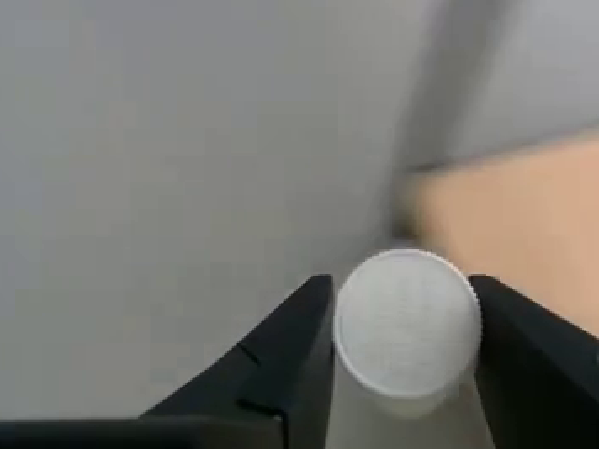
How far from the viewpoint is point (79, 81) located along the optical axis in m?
0.267

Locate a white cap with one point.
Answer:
(406,322)

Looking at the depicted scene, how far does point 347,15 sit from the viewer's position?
0.280 m

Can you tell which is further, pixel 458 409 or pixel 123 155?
pixel 123 155

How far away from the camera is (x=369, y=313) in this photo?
0.094m

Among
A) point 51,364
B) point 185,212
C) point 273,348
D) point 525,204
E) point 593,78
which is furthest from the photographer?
point 593,78

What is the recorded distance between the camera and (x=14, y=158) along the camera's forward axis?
0.251 m

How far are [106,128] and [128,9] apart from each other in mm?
71

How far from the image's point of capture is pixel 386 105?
0.258 m

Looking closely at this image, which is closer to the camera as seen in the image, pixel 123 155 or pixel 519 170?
pixel 519 170

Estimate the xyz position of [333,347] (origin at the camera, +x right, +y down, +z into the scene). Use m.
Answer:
(0.006, 0.021, 0.095)

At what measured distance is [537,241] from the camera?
0.599 feet

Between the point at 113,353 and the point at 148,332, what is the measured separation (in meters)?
0.015

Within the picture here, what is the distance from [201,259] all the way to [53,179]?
0.075 meters

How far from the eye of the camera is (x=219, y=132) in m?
0.254

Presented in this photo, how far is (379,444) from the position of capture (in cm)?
20.0

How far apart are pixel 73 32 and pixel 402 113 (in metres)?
0.166

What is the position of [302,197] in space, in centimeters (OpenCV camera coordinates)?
(0.2, -1.2, 24.0)
